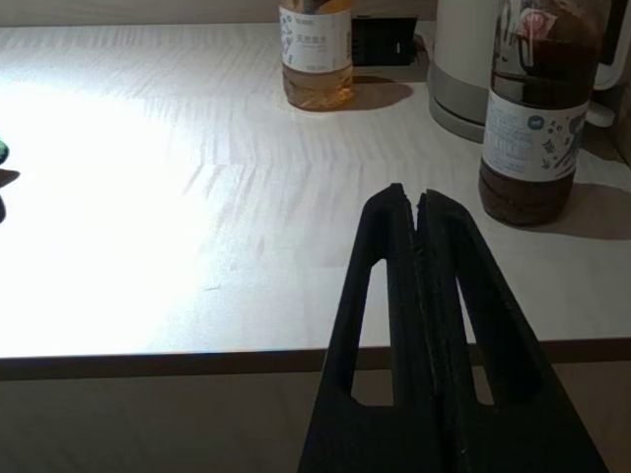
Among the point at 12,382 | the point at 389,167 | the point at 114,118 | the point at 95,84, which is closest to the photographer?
the point at 12,382

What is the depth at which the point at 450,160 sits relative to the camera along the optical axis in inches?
20.10

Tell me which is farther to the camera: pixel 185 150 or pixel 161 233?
pixel 185 150

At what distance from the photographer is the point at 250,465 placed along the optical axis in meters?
0.426

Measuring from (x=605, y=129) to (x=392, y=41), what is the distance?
0.241 metres

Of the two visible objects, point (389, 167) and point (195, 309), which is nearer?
point (195, 309)

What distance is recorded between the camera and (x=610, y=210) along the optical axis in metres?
0.445

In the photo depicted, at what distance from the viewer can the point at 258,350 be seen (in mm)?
365

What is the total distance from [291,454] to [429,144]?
0.272 meters

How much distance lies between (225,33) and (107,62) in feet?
0.451

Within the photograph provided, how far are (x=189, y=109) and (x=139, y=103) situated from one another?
0.051 m

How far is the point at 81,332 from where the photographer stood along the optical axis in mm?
381

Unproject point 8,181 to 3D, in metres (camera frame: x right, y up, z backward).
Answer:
(-0.235, 0.042, -0.509)

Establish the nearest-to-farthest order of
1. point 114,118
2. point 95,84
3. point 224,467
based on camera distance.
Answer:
point 224,467, point 114,118, point 95,84

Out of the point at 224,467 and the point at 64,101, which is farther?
the point at 64,101

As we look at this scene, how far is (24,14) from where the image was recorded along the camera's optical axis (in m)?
0.774

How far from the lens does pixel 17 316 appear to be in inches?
15.48

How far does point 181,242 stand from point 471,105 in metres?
0.258

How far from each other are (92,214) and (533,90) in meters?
0.316

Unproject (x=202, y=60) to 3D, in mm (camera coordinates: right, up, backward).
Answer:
(-117, 186, -685)

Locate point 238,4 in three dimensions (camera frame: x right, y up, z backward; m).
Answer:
(-0.089, 0.273, -0.759)

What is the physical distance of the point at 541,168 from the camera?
1.321 ft

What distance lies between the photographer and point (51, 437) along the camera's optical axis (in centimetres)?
40.6
